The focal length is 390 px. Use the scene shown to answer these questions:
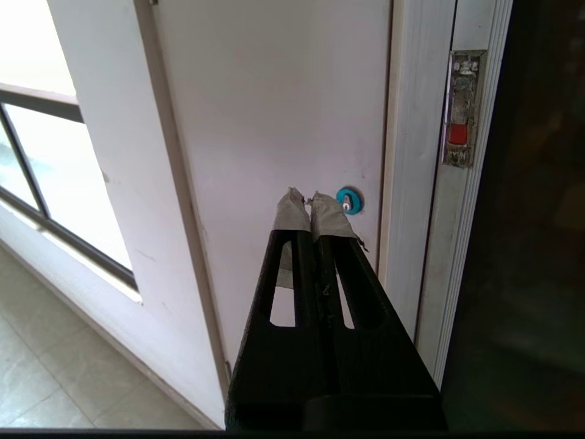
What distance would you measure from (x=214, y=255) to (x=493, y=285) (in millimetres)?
795

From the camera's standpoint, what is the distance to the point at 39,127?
1.609 meters

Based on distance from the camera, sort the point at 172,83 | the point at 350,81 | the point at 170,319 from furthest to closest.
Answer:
the point at 170,319 → the point at 172,83 → the point at 350,81

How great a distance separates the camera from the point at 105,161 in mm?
1166

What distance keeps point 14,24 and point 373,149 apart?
143.0 cm

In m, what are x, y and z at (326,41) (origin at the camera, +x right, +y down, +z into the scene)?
(0.049, -0.258, 0.570)

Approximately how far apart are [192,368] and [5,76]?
142.0cm

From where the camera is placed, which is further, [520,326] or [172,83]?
[172,83]

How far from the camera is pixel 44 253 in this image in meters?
2.181

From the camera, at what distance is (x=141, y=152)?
1.001 meters

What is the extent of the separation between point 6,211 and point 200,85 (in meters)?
2.292

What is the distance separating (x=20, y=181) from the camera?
2181 mm

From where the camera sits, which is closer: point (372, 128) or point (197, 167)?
point (372, 128)

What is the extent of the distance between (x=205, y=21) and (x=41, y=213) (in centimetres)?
189.5

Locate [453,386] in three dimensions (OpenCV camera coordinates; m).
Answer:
(0.178, 0.185, 0.444)

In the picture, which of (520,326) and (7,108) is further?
(7,108)

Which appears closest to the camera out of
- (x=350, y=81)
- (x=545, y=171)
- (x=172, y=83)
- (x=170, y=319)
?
(x=545, y=171)

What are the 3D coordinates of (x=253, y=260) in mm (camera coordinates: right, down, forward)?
(-92, 95, 936)

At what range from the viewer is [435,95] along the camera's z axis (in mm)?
291

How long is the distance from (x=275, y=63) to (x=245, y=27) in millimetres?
81

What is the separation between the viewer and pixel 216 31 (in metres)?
0.698

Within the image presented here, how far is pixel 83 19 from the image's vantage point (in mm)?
910

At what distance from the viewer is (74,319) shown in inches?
87.42
